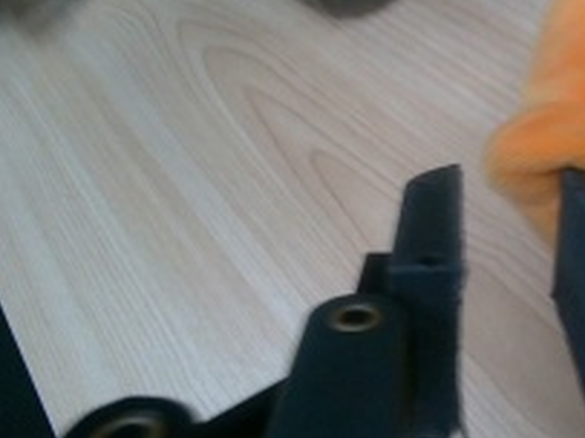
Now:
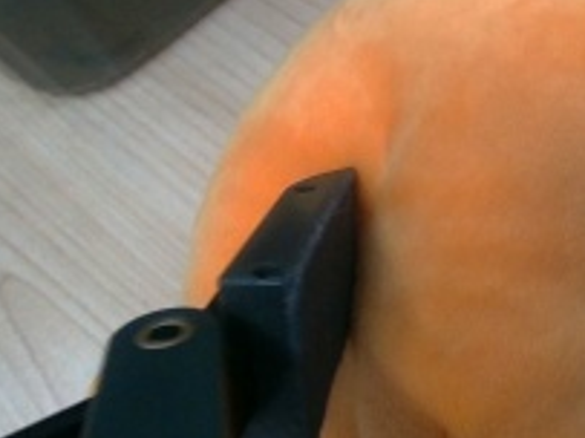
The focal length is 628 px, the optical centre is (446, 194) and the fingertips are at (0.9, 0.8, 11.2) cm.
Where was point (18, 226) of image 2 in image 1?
[321, 116]
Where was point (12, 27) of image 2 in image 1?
out of view
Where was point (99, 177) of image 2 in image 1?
[379, 77]
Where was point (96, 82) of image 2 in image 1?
[370, 5]
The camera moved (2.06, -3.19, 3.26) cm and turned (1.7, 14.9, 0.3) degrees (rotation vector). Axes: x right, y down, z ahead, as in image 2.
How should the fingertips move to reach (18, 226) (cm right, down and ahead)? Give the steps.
Same point in image 1: (321, 116)
Lens distortion: small
With the camera's turn undone = (321, 116) rotated by (-1.7, -14.9, -0.3) degrees = (138, 130)
Disparity in x = 138 - 18 = 120 px
Pixels from centre = 138 - 446 = -308 px
Depth = (focal length · move right - pixels from centre · move ahead) / disparity = (628 · 2.06 - (-308) · 3.26) / 120 = (1293.68 - (-1004.08)) / 120 = 2297.76 / 120 = 19.1 cm
Right of the camera ≈ -13.2 cm
Down from the camera ≈ 1.0 cm
Offset = (right, down, depth) - fingertips = (-13.2, 1.0, 19.1) - (0.9, 0.8, 11.2) = (-14.1, 0.2, 7.9) cm
Between the fingers? no
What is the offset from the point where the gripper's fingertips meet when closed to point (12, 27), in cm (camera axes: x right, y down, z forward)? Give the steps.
Same point in image 1: out of view, so can't triangulate
Estimated depth ≈ 22.3 cm
Right of the camera ≈ -15.6 cm
Down from the camera ≈ -6.0 cm
Offset = (right, down, depth) - fingertips = (-15.6, -6.0, 22.3) - (0.9, 0.8, 11.2) = (-16.5, -6.8, 11.1) cm
Between the fingers? no
